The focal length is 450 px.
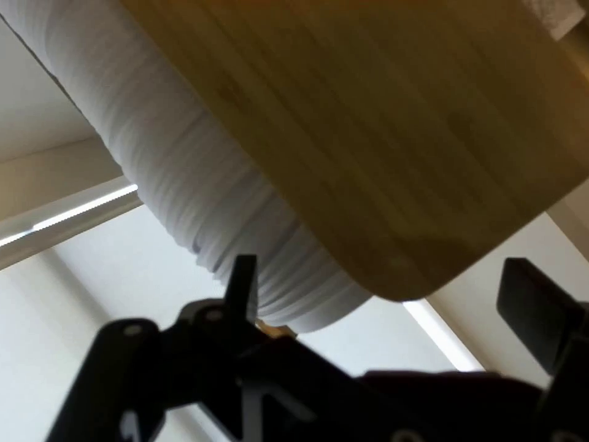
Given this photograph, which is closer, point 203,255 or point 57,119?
point 203,255

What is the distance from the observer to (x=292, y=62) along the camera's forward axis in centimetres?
14.0

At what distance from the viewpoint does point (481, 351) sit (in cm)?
135.4

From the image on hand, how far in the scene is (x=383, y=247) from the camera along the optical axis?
0.468 ft

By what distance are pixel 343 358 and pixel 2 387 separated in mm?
774

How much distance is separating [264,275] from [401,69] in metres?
0.084

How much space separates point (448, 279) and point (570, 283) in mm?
1385

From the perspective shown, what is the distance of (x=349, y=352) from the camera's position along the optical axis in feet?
3.974

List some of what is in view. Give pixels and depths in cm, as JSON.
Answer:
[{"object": "light-brown wooden stand", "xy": [369, 123], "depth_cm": 14.0}]

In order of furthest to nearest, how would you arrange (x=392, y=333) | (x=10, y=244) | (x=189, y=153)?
(x=392, y=333), (x=10, y=244), (x=189, y=153)

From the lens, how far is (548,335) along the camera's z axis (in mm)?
130

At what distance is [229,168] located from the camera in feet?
0.503

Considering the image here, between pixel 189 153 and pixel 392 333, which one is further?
pixel 392 333

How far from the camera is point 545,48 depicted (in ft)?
0.433

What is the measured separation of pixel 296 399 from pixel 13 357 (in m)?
0.804

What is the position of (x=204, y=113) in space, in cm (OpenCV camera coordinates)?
(-3.0, -3.6, 15.1)

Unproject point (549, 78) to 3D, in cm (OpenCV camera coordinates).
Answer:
(7.5, -4.2, 13.2)

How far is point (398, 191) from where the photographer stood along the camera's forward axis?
0.141m
